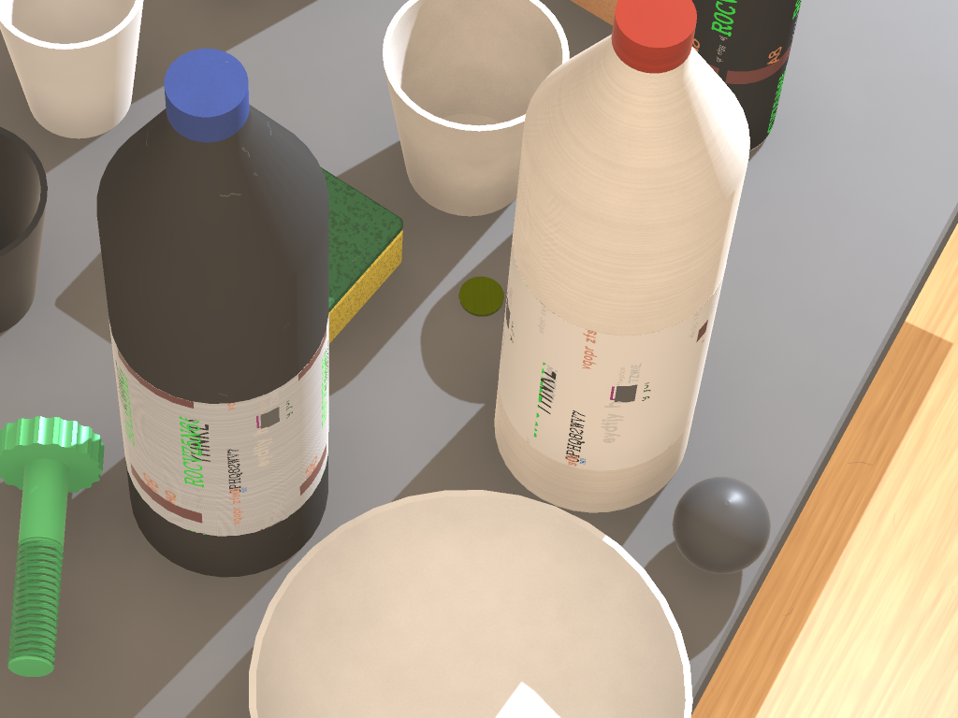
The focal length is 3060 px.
what is distance of the bolt seen at x=45, y=485 to the camera
A: 474 cm
B: 70 cm
C: 132 cm
D: 250 cm
Answer:
C
Compute the depth of the ball seen at x=721, y=525 in camera coordinates.
A: 217 cm
B: 132 cm
Answer:
B
What's the distance between the ball seen at x=721, y=525 and the surface at x=457, y=506?
A: 18 cm
B: 11 cm
Answer:
B
